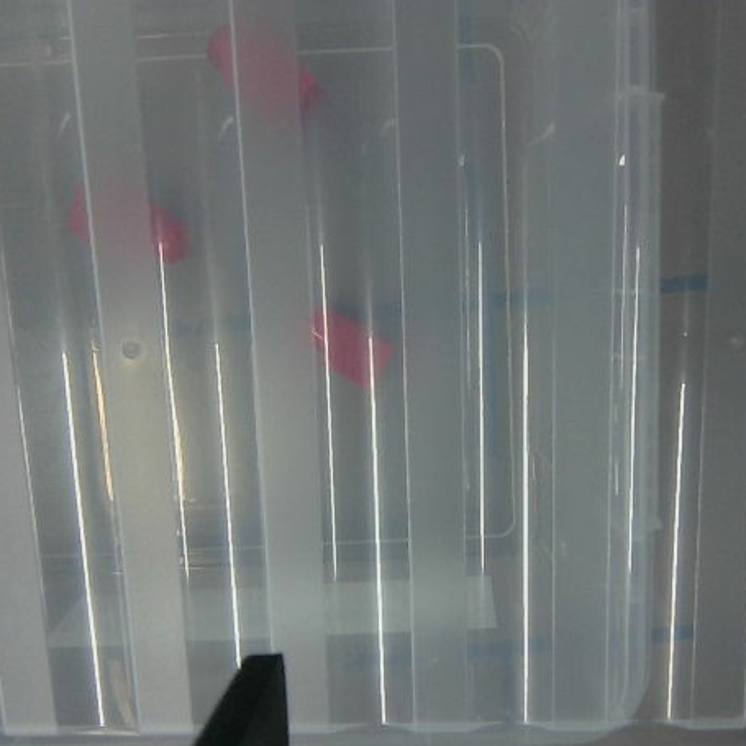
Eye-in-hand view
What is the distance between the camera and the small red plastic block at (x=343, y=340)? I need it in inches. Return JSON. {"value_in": 12.3}
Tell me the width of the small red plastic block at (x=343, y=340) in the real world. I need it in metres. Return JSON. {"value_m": 0.021}
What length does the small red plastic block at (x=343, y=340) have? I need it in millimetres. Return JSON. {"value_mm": 34}
